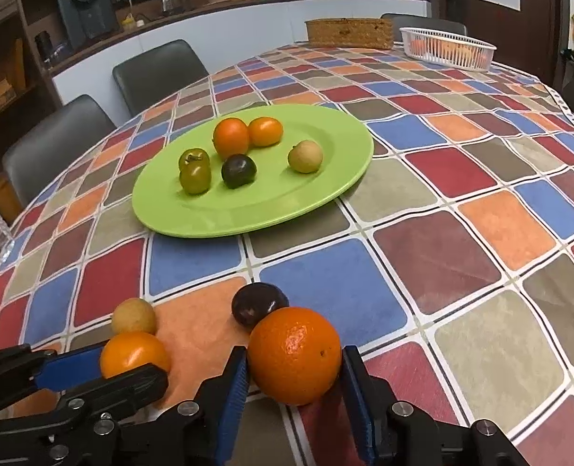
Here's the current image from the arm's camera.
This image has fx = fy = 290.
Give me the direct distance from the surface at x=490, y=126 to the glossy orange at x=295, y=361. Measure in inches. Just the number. 14.7
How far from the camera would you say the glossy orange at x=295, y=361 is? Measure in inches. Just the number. 3.9
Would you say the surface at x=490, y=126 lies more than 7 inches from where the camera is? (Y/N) Y
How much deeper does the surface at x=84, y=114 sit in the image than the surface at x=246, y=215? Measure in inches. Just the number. 20.4
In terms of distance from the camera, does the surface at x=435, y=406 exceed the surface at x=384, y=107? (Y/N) N
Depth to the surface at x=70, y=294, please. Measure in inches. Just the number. 7.6
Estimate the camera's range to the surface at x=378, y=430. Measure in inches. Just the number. 2.5
